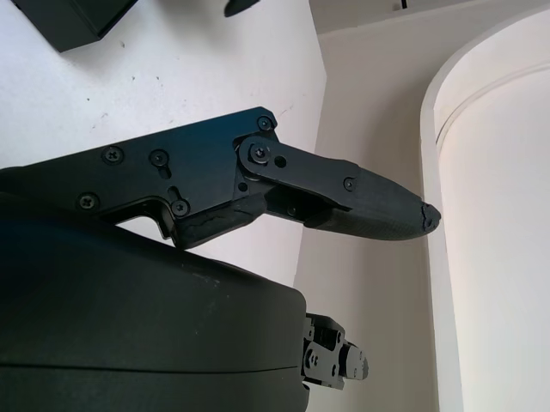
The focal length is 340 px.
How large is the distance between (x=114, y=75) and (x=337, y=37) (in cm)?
131.8

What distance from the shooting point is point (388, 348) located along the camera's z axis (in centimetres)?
76.3

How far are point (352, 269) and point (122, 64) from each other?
0.735m

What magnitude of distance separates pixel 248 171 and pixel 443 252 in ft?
2.235

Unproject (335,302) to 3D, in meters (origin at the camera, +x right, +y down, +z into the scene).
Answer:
(0.134, 0.241, 0.847)

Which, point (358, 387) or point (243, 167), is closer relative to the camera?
point (243, 167)

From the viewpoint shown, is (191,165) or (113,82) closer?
(191,165)

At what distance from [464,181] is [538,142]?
0.216 metres

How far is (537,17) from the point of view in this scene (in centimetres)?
89.9

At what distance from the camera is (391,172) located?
978 mm

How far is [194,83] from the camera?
35.9 cm

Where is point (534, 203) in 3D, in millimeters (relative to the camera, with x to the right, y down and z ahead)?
(604, -7, 799)

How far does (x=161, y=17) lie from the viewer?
0.312 metres

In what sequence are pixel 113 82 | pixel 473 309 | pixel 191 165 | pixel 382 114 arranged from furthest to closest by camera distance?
pixel 382 114 → pixel 473 309 → pixel 113 82 → pixel 191 165

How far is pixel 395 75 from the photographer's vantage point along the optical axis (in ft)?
3.839

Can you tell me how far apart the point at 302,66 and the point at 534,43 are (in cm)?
72.8

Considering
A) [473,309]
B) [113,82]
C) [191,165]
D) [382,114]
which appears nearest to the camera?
[191,165]

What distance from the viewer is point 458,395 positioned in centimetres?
55.0

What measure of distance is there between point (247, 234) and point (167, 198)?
0.408m

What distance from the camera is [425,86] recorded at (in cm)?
110.3

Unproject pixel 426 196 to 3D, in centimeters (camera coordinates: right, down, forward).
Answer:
(31.6, -2.3, 73.6)

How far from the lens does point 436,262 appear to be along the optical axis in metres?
0.667

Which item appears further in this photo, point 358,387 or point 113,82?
point 358,387
